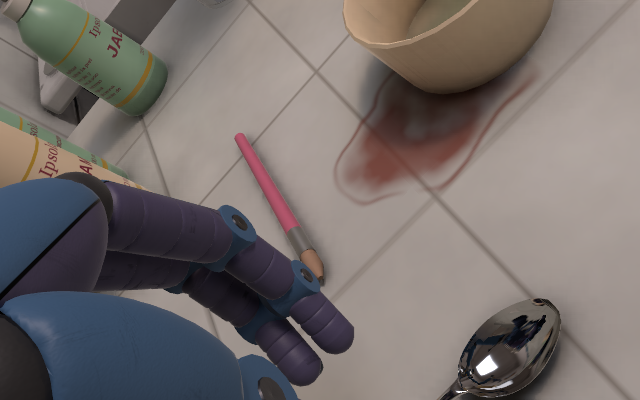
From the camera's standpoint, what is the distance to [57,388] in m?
0.08

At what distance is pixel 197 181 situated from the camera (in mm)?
419

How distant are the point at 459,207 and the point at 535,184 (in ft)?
0.12

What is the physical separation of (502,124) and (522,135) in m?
0.01

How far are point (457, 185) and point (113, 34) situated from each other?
36.7 cm

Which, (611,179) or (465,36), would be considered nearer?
(611,179)

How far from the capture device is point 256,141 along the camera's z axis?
1.282 ft

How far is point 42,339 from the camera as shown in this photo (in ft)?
0.26

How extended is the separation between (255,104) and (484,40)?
0.20 m

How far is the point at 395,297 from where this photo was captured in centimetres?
26.1

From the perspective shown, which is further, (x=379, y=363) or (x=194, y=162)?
(x=194, y=162)

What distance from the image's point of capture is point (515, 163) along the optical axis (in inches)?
9.83

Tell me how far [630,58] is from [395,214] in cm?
12.3

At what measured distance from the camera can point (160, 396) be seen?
0.292 ft

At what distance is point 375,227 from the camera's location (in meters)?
0.29

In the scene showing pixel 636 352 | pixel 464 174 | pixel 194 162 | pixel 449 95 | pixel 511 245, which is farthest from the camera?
pixel 194 162

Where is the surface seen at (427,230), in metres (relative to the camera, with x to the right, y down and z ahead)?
(0.051, 0.014, 0.265)

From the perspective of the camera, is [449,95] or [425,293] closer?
[425,293]

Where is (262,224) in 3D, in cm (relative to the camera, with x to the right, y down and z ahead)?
(-3.6, 1.5, 34.8)

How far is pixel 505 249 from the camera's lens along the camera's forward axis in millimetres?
236

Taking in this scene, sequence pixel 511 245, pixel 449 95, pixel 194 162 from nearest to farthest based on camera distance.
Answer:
pixel 511 245 → pixel 449 95 → pixel 194 162

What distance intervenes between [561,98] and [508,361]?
0.386ft

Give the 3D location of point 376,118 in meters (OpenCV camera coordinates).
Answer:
(0.032, -0.047, 0.320)
